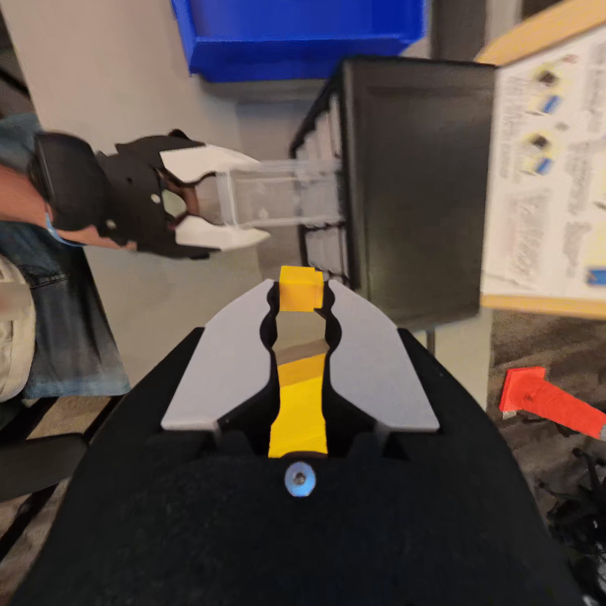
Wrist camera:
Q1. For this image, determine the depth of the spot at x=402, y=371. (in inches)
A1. Depth: 3.0 in.

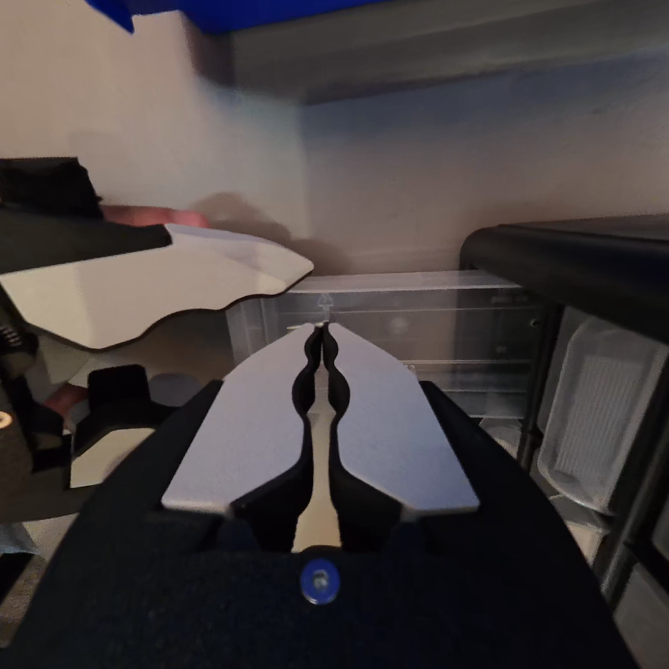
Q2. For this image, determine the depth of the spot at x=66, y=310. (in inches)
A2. Depth: 3.4 in.

